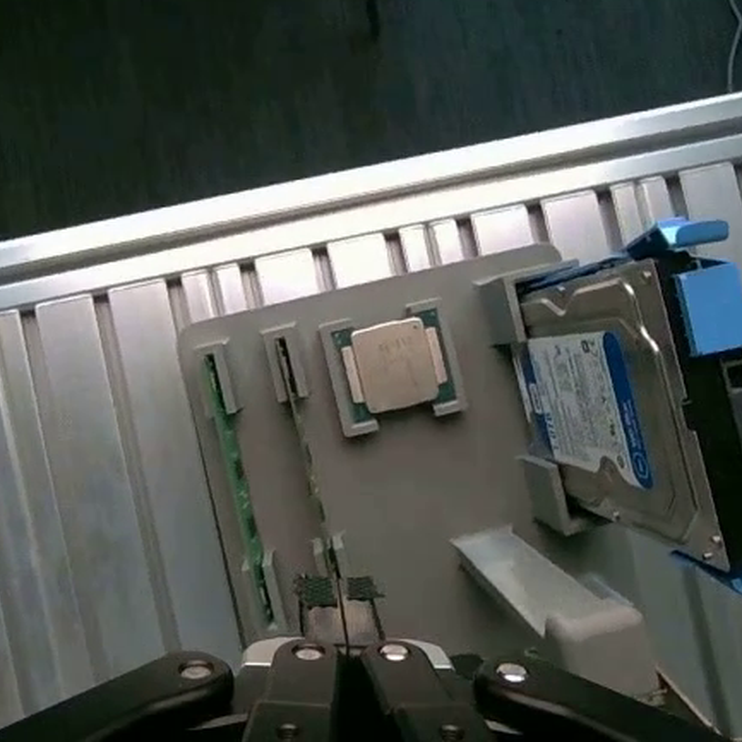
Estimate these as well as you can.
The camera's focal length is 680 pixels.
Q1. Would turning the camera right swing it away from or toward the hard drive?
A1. Toward

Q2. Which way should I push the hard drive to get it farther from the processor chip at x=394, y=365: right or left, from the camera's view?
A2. Right

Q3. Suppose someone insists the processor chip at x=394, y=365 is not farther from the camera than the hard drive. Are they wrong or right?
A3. Wrong

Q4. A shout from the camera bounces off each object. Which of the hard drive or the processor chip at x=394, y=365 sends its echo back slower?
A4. The processor chip

